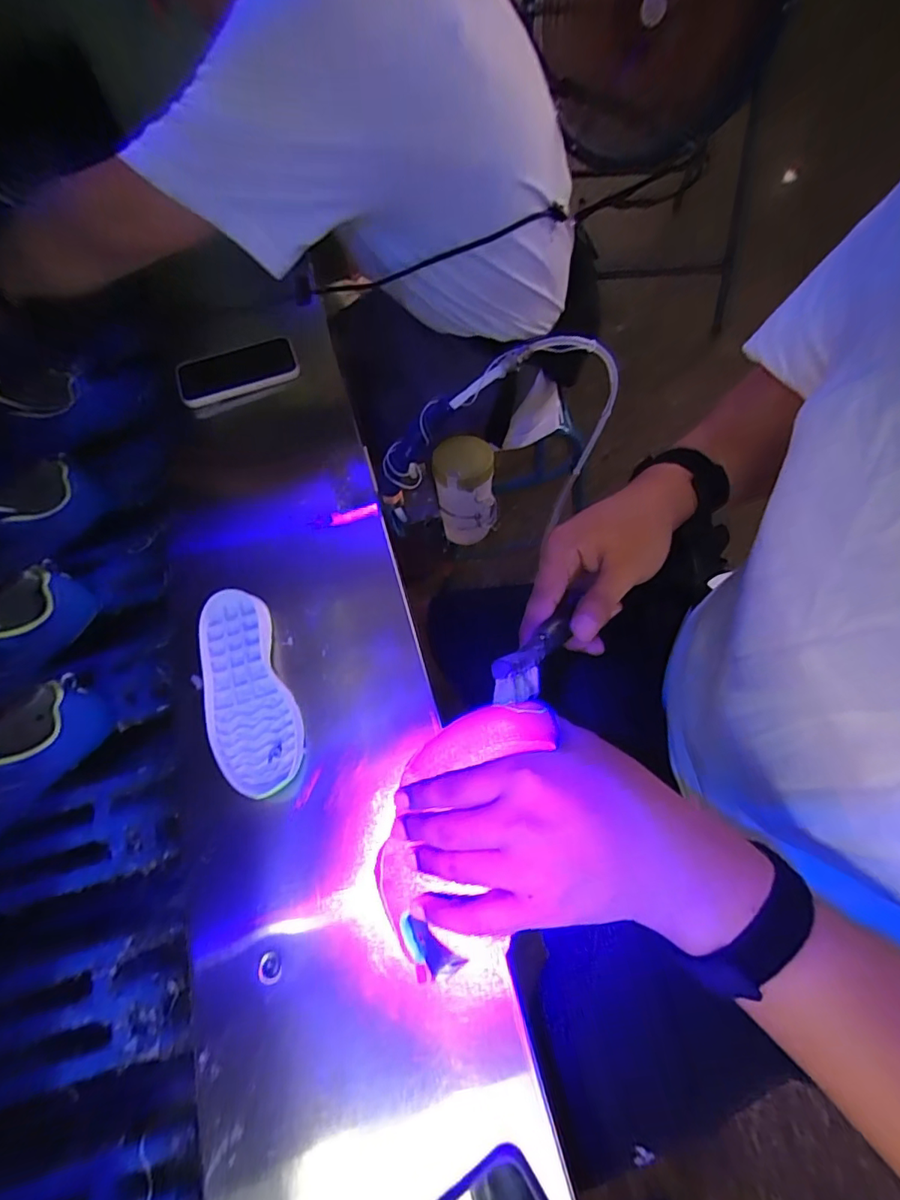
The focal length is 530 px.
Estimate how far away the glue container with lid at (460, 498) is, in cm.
68.1
